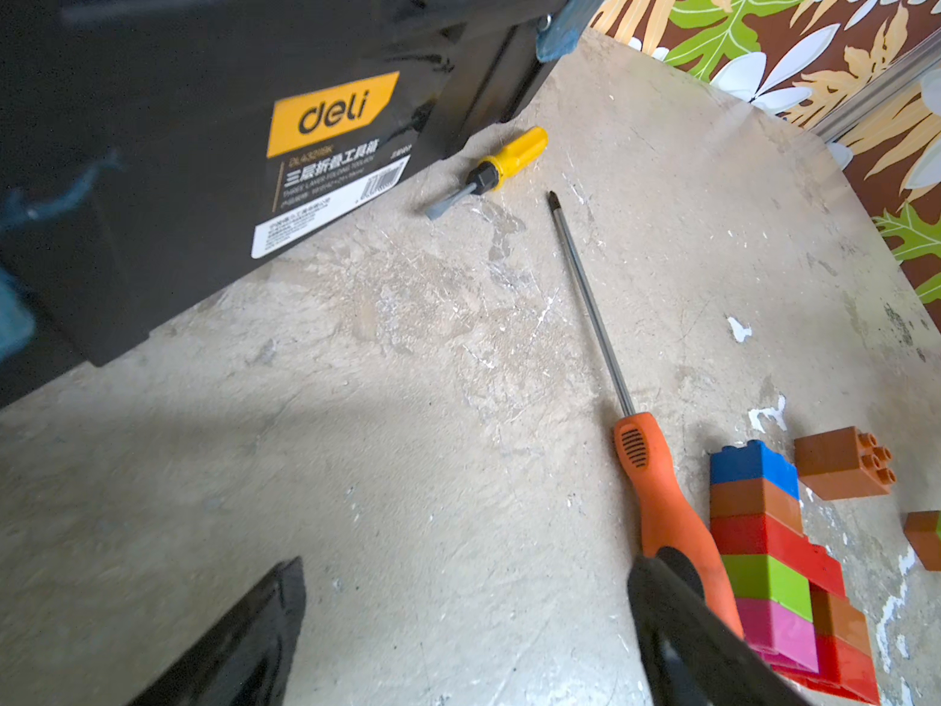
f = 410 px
If a card slides sideways across the lens and the orange-handled screwdriver @ (x=671, y=522) is still visible after the yellow-handled screwdriver @ (x=499, y=167) is hidden, which side did the card come from, right or left?
A. right
B. left
Answer: B. left
If the gripper slid straight sideways into the orange-handled screwdriver @ (x=671, y=522), which side of the orange-handled screwdriver @ (x=671, y=522), as the camera sees it, would not take the hit, right or left?
A. left
B. right
Answer: B. right
If you nudge a selection box from the yellow-handled screwdriver @ (x=499, y=167) to the longer blue brick @ (x=739, y=462) on this image using arrow keys, do you press right or left?
A. left
B. right
Answer: B. right
